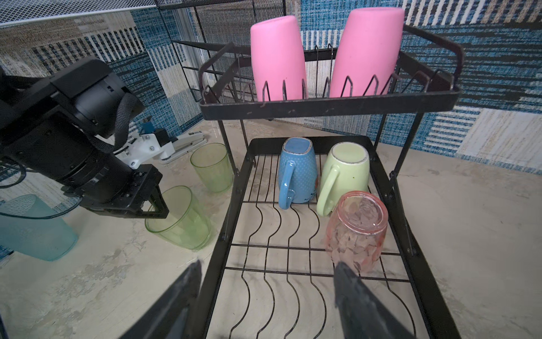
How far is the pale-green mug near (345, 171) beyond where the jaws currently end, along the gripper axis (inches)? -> approx. 8.3 inches
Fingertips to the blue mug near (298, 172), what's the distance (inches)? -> approx. 10.4 inches
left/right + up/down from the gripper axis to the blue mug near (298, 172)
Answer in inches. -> right 2.1 inches and down 3.0 inches
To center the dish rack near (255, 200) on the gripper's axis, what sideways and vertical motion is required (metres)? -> left 0.031 metres and down 0.157 metres
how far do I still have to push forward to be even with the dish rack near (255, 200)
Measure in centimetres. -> approx. 27.9 centimetres
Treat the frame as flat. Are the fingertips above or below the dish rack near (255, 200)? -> below
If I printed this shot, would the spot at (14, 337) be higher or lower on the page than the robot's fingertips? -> lower
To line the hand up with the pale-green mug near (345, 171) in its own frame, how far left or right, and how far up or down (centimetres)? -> right 12.2 centimetres and down 5.3 centimetres
